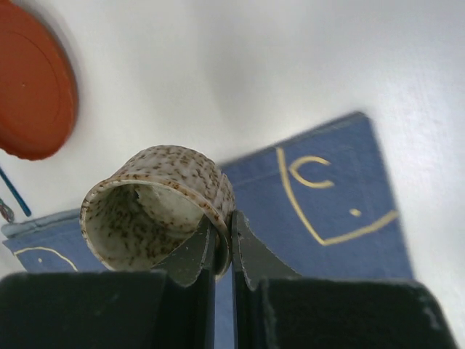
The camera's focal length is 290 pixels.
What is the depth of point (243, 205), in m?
0.291
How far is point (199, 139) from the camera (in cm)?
28.2
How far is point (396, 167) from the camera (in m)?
0.238
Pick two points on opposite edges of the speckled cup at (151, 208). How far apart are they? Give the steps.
True size ≈ 6.6 cm
Endpoints: (83, 203), (230, 214)
Apparent size = √((230 - 83)² + (214 - 203)²) = 147 px
